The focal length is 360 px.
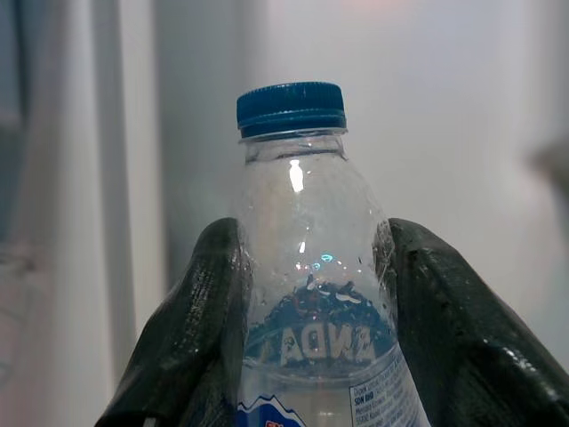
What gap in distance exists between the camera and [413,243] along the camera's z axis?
0.080 m

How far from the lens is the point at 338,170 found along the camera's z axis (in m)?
0.089

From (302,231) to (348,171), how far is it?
0.020 meters

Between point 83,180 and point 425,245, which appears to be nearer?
point 425,245

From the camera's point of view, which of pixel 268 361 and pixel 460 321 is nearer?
pixel 460 321

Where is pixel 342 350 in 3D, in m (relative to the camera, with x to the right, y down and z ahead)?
(0.013, 0.033, 0.083)

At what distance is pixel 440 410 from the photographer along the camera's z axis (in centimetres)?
7.3

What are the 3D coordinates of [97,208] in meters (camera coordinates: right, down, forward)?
(-0.099, -0.001, 0.190)

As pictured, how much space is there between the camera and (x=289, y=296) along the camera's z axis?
83 mm

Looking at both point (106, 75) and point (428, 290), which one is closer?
point (428, 290)

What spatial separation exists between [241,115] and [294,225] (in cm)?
3.0

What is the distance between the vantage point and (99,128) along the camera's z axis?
18.7 centimetres

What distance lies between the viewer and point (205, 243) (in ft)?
0.271

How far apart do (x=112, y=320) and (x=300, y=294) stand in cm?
15.2

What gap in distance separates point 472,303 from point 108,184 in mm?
180

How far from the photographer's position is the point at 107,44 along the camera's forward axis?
0.596 feet

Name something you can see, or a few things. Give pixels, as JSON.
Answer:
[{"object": "upright water bottle", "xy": [307, 267]}]

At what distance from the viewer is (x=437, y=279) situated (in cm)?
6.8
